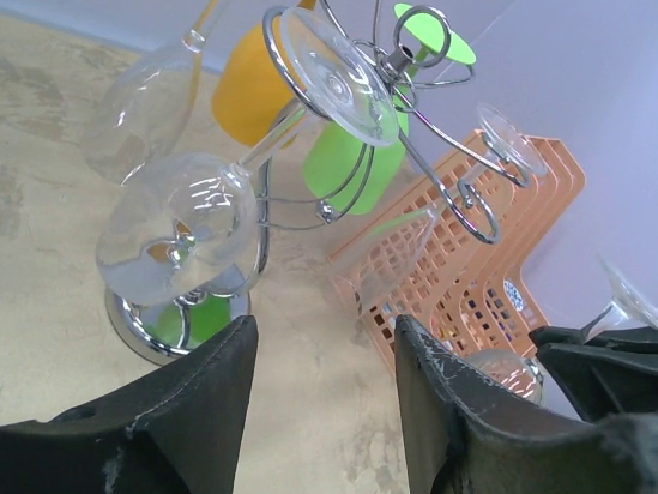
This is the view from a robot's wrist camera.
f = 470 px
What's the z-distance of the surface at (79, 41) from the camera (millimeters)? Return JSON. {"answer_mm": 597}
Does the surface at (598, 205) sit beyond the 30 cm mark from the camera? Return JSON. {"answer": true}
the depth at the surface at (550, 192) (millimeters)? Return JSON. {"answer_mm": 685}
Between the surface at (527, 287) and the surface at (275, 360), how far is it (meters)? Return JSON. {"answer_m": 0.559}
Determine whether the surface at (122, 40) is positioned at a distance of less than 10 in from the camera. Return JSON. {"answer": false}
